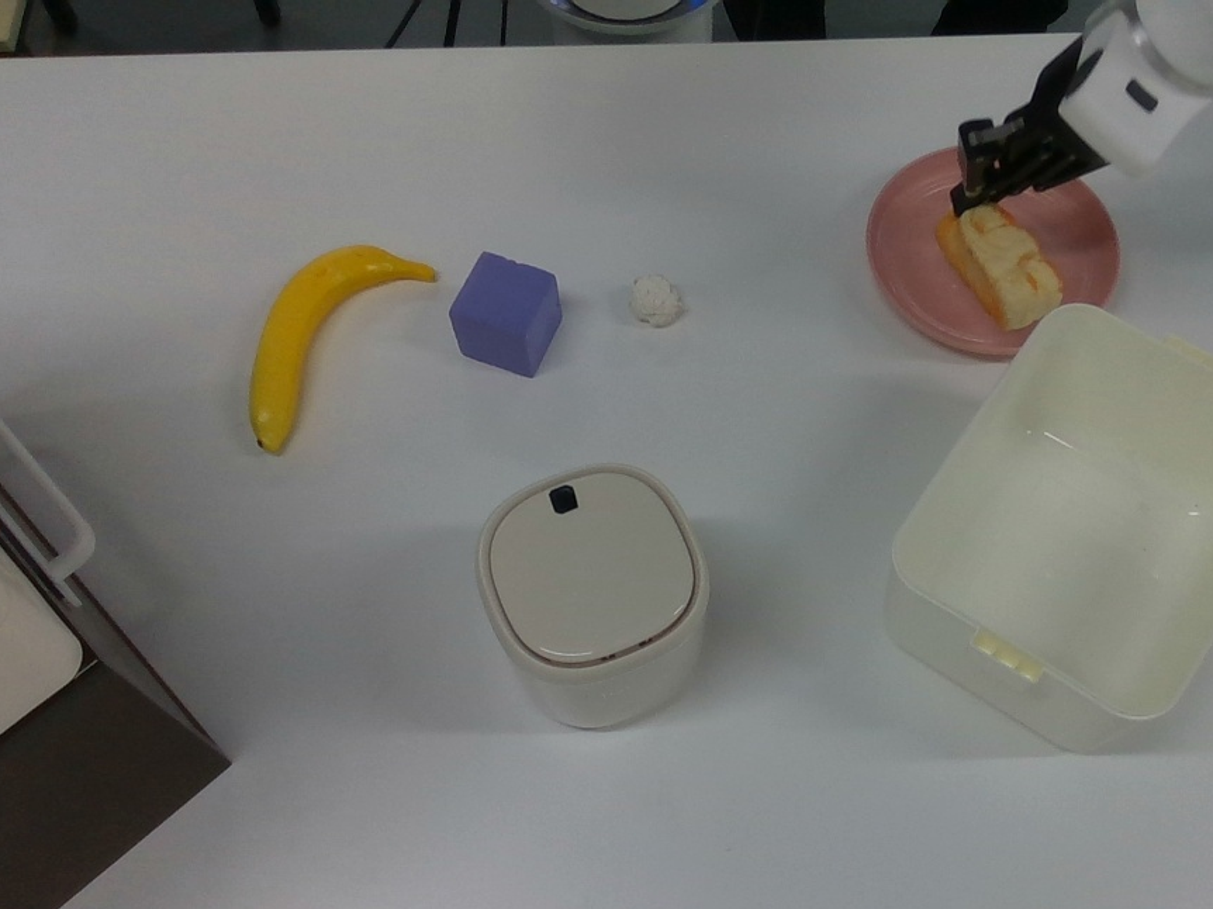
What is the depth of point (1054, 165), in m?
0.86
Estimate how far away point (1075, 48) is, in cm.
77.7
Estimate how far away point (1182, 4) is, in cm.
69.5
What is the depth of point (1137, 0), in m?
0.72
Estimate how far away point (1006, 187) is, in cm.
90.6
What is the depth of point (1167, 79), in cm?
72.3
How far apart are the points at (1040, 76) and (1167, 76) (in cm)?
10.1
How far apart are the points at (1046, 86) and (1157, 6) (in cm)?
10.1
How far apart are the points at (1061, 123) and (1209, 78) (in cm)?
9.7
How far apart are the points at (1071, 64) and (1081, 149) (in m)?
0.05
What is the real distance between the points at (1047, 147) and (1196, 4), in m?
0.15
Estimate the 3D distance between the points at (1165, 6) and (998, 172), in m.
0.18
